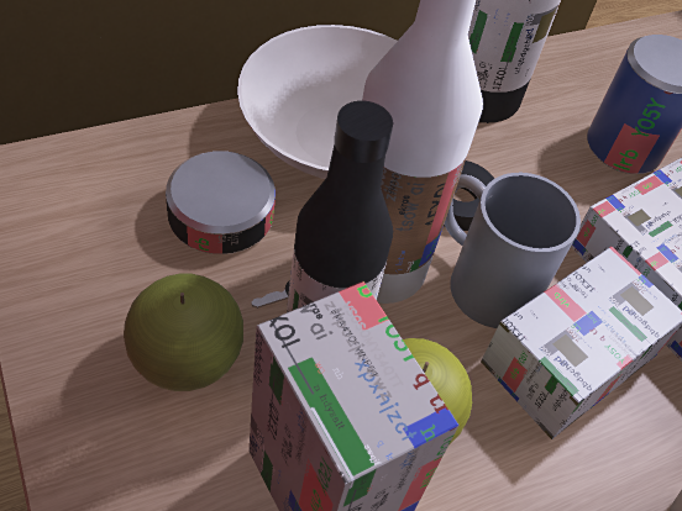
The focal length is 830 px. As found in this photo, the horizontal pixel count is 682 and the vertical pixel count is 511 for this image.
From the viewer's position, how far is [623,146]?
28.98 inches

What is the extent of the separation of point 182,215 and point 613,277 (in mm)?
327

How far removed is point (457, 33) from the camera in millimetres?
465

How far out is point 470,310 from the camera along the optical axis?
2.114 ft

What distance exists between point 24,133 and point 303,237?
25.53 inches

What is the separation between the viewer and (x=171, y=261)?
0.651m

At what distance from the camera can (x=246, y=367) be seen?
605 millimetres

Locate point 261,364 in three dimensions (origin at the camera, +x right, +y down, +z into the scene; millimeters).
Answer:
(-43, 59, 456)

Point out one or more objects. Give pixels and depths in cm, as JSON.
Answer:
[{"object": "mug", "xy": [502, 263], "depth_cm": 58.5}, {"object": "can", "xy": [648, 103], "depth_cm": 69.3}, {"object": "box", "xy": [581, 340], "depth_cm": 57.8}]

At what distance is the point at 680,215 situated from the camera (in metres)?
0.667

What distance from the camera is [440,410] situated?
0.418m

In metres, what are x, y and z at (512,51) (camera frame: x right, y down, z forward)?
(0.148, -0.177, 0.711)

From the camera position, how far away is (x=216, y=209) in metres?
0.641
